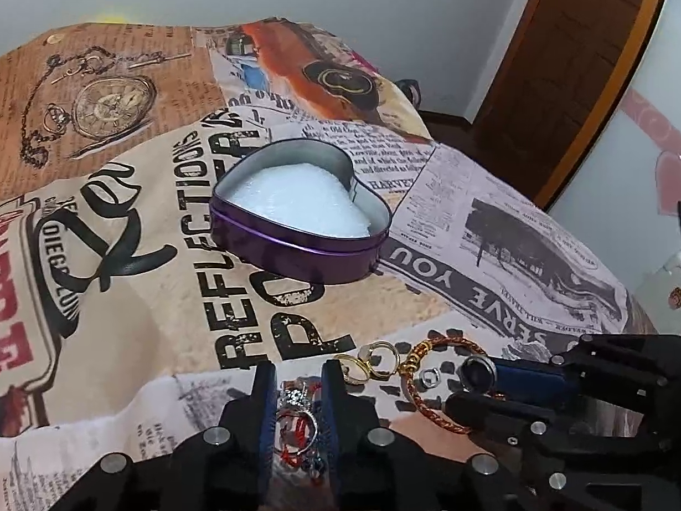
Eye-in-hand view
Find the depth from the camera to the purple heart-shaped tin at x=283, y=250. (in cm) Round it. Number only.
18

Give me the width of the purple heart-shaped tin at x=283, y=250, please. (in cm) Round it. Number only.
10

